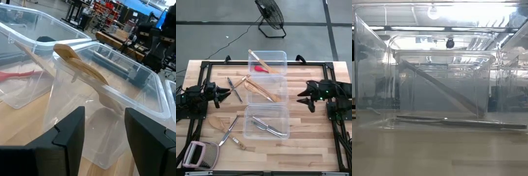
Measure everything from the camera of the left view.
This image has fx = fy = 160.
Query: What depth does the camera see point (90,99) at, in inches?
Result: 9.3 inches
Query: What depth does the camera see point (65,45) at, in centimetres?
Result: 21.0 centimetres
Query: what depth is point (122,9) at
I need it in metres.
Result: 3.723 metres
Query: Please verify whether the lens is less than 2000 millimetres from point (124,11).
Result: No
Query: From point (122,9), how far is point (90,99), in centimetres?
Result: 404.1 centimetres
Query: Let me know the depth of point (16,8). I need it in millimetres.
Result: 402 millimetres
